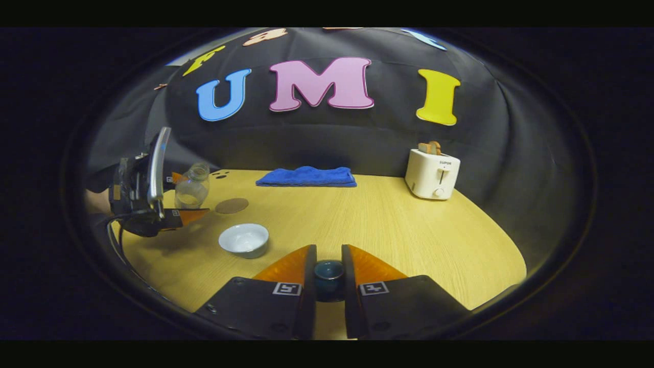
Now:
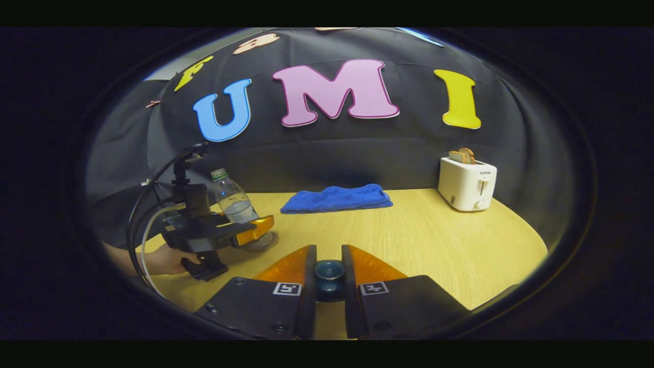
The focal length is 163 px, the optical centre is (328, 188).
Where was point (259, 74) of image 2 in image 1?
[259, 66]
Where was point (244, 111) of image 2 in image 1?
[239, 96]
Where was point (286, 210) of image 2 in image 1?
[261, 182]
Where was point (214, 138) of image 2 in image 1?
[209, 118]
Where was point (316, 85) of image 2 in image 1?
[305, 77]
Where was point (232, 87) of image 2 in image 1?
[234, 75]
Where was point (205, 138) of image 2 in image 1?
[201, 118]
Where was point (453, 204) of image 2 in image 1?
[413, 190]
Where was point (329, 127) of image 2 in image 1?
[310, 114]
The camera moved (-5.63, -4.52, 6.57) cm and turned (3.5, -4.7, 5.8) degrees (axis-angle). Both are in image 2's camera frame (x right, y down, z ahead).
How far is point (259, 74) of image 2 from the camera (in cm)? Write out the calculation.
Match in image 1: (259, 66)
Lens distortion: too large to triangulate
Depth ≈ 41.4 cm
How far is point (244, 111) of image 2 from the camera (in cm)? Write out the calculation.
Match in image 1: (239, 96)
Lens distortion: too large to triangulate
Depth ≈ 47.7 cm
